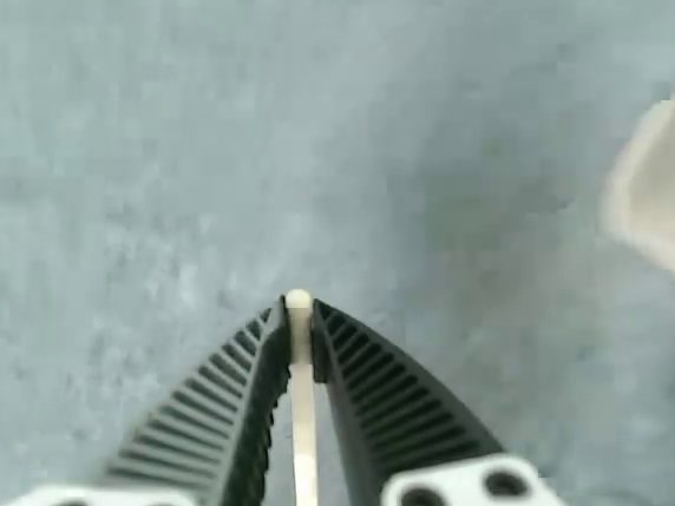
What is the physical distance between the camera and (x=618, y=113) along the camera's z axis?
23.4cm

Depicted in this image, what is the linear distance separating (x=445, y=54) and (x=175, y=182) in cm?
12.9

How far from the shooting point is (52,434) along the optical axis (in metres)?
0.231

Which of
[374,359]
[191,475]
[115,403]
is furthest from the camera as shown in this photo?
[115,403]

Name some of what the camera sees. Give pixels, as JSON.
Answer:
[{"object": "single chopstick", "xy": [303, 441]}]

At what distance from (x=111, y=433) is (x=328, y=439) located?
0.093 m

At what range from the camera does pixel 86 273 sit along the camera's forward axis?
235 millimetres

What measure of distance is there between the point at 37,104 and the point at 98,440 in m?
0.146

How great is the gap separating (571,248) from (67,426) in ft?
0.759

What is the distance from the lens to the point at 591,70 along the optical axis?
23.2 cm

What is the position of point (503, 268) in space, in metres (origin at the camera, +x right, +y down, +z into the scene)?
(0.073, 0.007, 0.233)

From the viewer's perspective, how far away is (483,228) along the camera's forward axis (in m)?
0.232

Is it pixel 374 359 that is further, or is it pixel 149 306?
pixel 149 306

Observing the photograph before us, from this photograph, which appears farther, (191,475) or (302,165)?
(302,165)

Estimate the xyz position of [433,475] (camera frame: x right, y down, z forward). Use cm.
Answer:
(1.3, 3.1, 7.4)

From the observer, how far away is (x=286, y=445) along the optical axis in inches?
9.07

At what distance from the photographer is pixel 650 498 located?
0.239 m

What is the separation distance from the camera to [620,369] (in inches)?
9.29
